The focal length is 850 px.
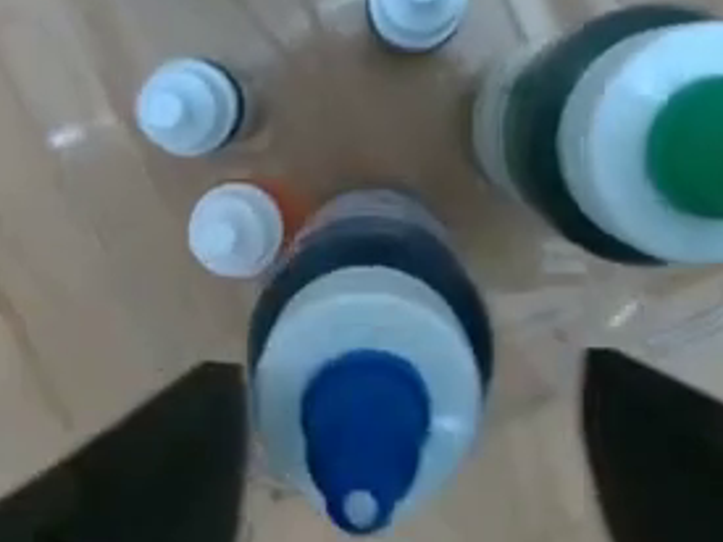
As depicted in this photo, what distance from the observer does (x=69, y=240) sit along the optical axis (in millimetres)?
210

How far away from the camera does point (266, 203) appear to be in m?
0.171

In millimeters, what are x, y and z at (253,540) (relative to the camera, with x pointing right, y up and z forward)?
(-28, -70, 223)

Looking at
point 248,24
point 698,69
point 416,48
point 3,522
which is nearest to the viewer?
point 3,522

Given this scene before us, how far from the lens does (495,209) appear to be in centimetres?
20.6

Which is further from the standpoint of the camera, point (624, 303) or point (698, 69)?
point (624, 303)

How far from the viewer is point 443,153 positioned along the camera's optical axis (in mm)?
204

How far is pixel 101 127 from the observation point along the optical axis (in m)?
0.204

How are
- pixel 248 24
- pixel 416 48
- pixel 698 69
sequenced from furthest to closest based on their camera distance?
pixel 248 24
pixel 416 48
pixel 698 69

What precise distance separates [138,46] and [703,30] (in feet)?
0.474

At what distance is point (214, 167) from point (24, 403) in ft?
0.260

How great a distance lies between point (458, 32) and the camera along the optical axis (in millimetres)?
199

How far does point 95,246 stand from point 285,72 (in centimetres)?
6.4

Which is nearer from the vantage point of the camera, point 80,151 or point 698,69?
point 698,69

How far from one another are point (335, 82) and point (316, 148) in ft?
0.053

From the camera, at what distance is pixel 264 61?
20.1cm

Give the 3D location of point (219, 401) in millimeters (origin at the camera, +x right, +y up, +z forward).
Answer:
(-15, -13, 88)

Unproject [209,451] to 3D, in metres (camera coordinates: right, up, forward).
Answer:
(-0.015, -0.017, 0.082)

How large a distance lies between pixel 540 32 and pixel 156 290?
0.112 metres

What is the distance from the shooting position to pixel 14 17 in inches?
7.85

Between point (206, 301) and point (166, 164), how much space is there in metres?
0.035

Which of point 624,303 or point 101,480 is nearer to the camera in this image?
point 101,480

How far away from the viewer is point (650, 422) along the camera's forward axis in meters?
0.089
